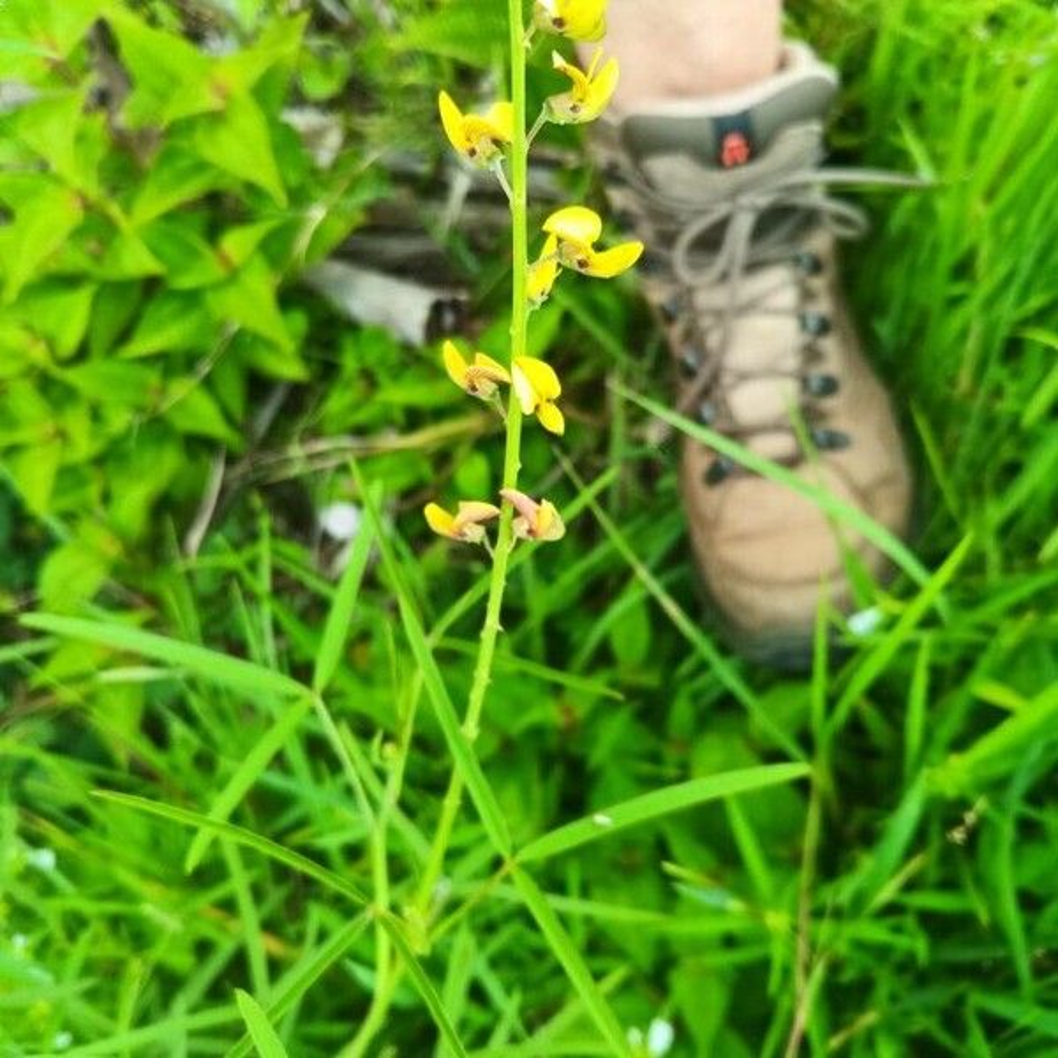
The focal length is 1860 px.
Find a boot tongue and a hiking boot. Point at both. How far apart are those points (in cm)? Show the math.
Boot tongue: at (734, 133), depth: about 67.1 cm
Hiking boot: at (762, 341), depth: about 71.5 cm
Offset in the image plane: about 7.2 cm
Depth offset = 71.5 - 67.1 = 4.4 cm
Total distance = sqrt(offset in the image plane^2 + depth offset^2) = sqrt(7.2^2 + 4.4^2) = 8.4 cm
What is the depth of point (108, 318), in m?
0.706
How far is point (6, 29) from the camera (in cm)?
63.0
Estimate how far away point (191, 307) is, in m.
0.705
